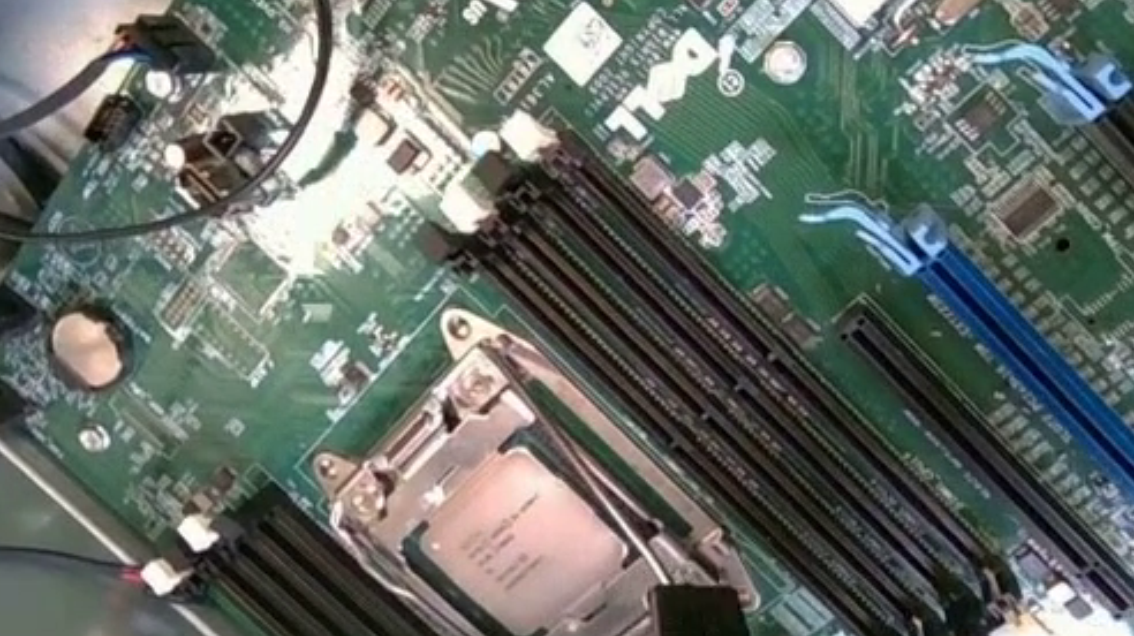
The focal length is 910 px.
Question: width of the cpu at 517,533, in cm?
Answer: About 4.2 centimeters

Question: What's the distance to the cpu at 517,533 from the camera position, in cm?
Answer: About 22.0 centimeters

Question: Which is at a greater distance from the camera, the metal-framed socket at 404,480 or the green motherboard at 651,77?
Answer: The metal-framed socket

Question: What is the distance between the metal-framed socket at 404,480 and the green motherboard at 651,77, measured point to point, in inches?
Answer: About 4.4 inches

